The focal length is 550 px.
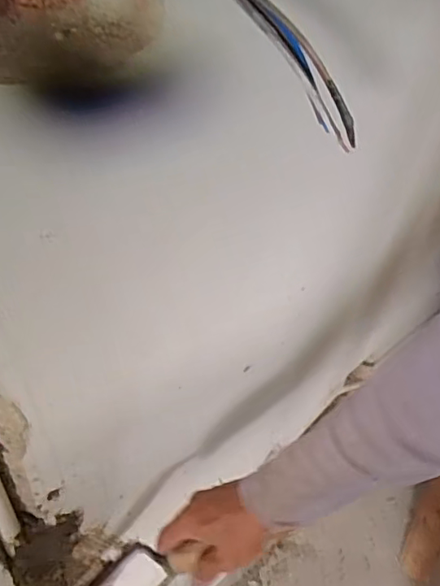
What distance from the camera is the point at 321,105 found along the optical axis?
292 mm

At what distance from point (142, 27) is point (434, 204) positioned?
1.979ft

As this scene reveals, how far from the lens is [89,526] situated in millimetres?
535

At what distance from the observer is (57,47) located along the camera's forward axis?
29.0 centimetres

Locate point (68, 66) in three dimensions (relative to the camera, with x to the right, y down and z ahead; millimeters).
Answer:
(-77, -113, 291)

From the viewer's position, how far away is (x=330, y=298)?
687mm

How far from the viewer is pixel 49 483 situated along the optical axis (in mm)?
444

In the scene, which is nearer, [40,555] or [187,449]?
[40,555]

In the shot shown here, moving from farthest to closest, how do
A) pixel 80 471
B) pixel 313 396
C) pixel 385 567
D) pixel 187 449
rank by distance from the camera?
pixel 385 567
pixel 313 396
pixel 187 449
pixel 80 471

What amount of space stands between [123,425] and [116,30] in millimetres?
320

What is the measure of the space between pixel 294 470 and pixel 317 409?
18.22 inches

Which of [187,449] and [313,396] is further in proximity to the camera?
[313,396]

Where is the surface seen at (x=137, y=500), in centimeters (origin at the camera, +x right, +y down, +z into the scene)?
(-9.0, 22.7, 58.2)

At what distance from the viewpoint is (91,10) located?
0.31m

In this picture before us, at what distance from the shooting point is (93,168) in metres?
0.33

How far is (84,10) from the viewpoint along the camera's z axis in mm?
308

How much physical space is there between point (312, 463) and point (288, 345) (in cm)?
22.9

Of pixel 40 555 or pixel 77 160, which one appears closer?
pixel 77 160

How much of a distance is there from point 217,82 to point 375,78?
23.9 centimetres

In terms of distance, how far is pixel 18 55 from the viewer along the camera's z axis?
27.9 cm

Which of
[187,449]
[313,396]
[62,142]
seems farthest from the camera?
[313,396]

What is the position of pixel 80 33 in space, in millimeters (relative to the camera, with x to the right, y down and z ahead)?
(-72, -132, 298)

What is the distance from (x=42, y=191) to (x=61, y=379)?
0.487ft
